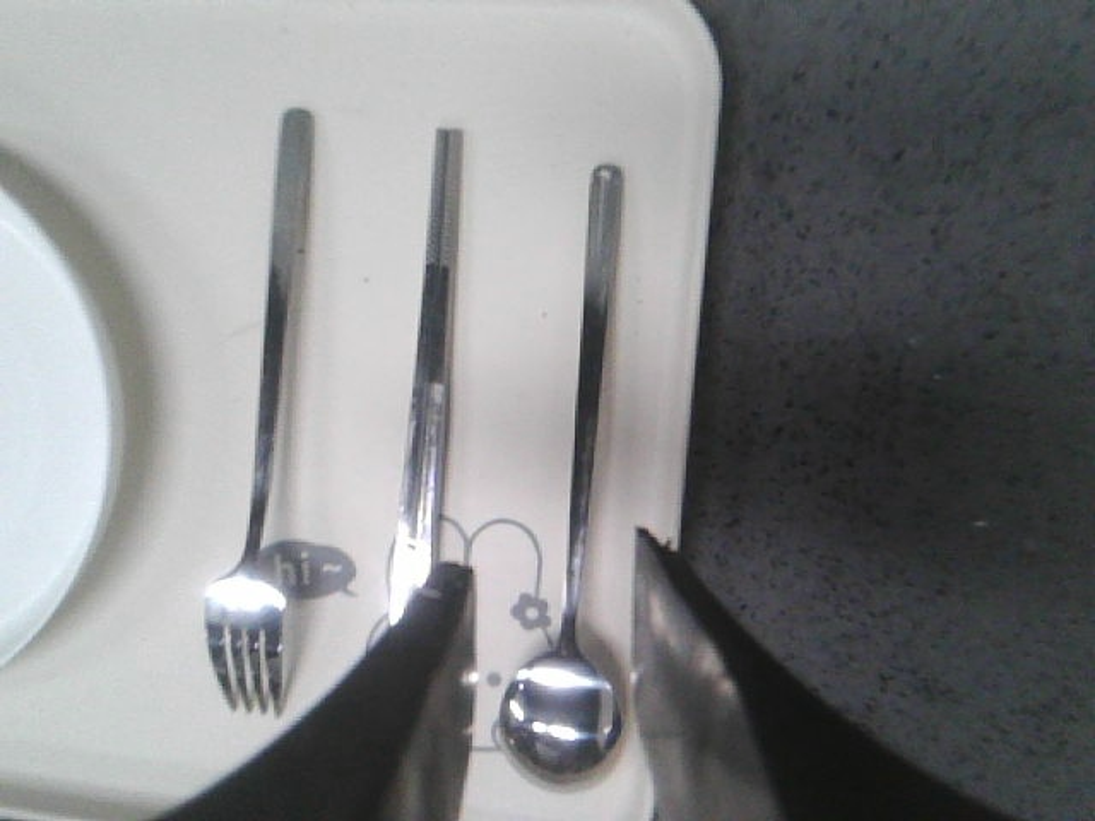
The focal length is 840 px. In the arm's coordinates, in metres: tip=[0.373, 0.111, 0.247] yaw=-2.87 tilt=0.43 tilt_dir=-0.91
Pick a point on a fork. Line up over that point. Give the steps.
Fork: pixel (245, 606)
Going straight down, the gripper lands at: (637, 515)
Offset right in the picture ~ -0.115 m
Offset up in the picture ~ -0.025 m
Picture right, in the arm's axes = (cos(yaw), sin(yaw)) = (cos(-2.87), sin(-2.87)) = (-0.963, -0.268)
Picture up, in the arm's axes = (-sin(yaw), cos(yaw)) = (0.268, -0.963)
Move = offset right * picture right + offset up * picture up = -0.115 * (-0.963, -0.268) + (-0.025) * (0.268, -0.963) = (0.104, 0.055) m
Target = tip + move = (0.373, 0.111) + (0.104, 0.055) = (0.477, 0.166) m
Distance to move = sqrt(0.104**2 + 0.055**2) = 0.118 m
Lined up already (within 0.02 m)? 0.118 >= 0.02, so no
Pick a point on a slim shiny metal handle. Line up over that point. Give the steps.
Slim shiny metal handle: pixel (606, 187)
Going straight down, the gripper lands at: (637, 515)
Offset right in the picture ~ -0.006 m
Offset up in the picture ~ 0.096 m
Picture right, in the arm's axes = (cos(yaw), sin(yaw)) = (cos(-2.87), sin(-2.87)) = (-0.963, -0.268)
Picture up, in the arm's axes = (-sin(yaw), cos(yaw)) = (0.268, -0.963)
Move = offset right * picture right + offset up * picture up = -0.006 * (-0.963, -0.268) + 0.096 * (0.268, -0.963) = (0.032, -0.091) m
Target = tip + move = (0.373, 0.111) + (0.032, -0.091) = (0.405, 0.020) m
Distance to move = sqrt(0.032**2 + (-0.091)**2) = 0.096 m
Lined up already (within 0.02 m)? 0.096 >= 0.02, so no
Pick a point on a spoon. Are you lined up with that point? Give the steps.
Spoon: pixel (560, 722)
Going straight down, the gripper lands at: (637, 515)
Offset right in the picture ~ -0.024 m
Offset up in the picture ~ -0.060 m
Picture right, in the arm's axes = (cos(yaw), sin(yaw)) = (cos(-2.87), sin(-2.87)) = (-0.963, -0.268)
Picture up, in the arm's axes = (-sin(yaw), cos(yaw)) = (0.268, -0.963)
Move = offset right * picture right + offset up * picture up = -0.024 * (-0.963, -0.268) + (-0.060) * (0.268, -0.963) = (0.007, 0.064) m
Target = tip + move = (0.373, 0.111) + (0.007, 0.064) = (0.380, 0.175) m
Distance to move = sqrt(0.007**2 + 0.064**2) = 0.064 m
Lined up (within 0.02 m)? 0.064 >= 0.02, so no
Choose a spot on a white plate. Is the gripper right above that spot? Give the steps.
White plate: pixel (55, 406)
Going straight down, the gripper lands at: (637, 515)
Offset right in the picture ~ -0.177 m
Offset up in the picture ~ 0.036 m
Picture right, in the arm's axes = (cos(yaw), sin(yaw)) = (cos(-2.87), sin(-2.87)) = (-0.963, -0.268)
Picture up, in the arm's axes = (-sin(yaw), cos(yaw)) = (0.268, -0.963)
Move = offset right * picture right + offset up * picture up = -0.177 * (-0.963, -0.268) + 0.036 * (0.268, -0.963) = (0.180, 0.013) m
Target = tip + move = (0.373, 0.111) + (0.180, 0.013) = (0.553, 0.124) m
Distance to move = sqrt(0.180**2 + 0.013**2) = 0.180 m
Lined up (within 0.02 m)? 0.180 >= 0.02, so no
